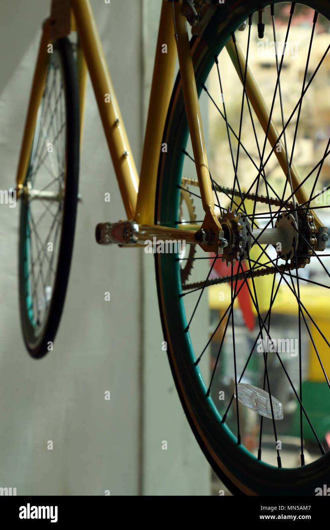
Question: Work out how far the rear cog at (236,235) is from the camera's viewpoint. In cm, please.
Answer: 116.6cm

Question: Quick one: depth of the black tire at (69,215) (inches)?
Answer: 63.7in

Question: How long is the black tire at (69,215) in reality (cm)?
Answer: 64.8cm

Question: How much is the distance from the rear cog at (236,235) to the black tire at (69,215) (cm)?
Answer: 53.9cm

